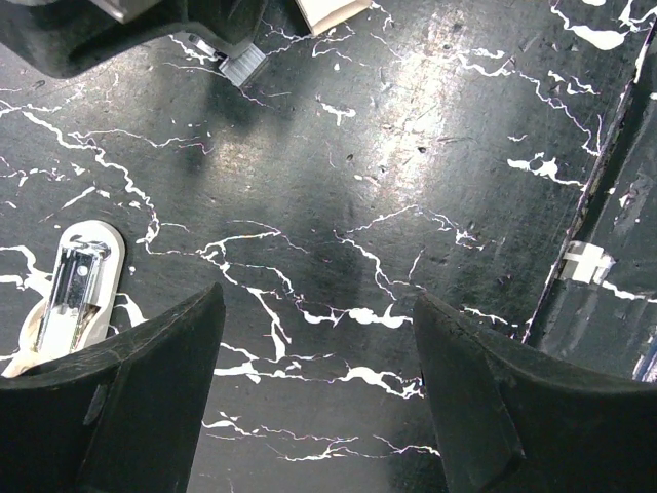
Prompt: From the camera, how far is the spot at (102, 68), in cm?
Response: approximately 17.7 centimeters

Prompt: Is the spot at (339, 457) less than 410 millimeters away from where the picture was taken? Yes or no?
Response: yes

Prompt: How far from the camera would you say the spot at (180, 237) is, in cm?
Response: approximately 19.4 centimeters

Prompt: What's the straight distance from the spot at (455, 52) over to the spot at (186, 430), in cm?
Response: approximately 18.8 centimeters

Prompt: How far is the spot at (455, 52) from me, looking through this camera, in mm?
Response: approximately 185 millimeters

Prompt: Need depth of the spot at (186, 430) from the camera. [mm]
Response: approximately 111 millimeters

